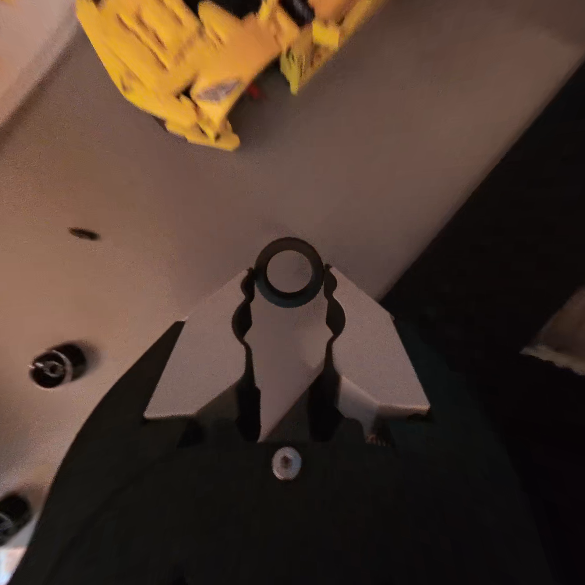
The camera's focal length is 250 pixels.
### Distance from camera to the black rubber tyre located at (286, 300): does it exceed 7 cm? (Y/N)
Y

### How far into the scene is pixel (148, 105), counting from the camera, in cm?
15.4 cm, roughly.

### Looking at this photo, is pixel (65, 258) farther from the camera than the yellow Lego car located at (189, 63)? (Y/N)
Y

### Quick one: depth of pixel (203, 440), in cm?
About 6.6 cm from the camera.

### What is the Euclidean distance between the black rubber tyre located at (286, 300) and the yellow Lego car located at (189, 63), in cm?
I get 14.9 cm.

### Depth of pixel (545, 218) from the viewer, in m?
Its depth is about 0.173 m.

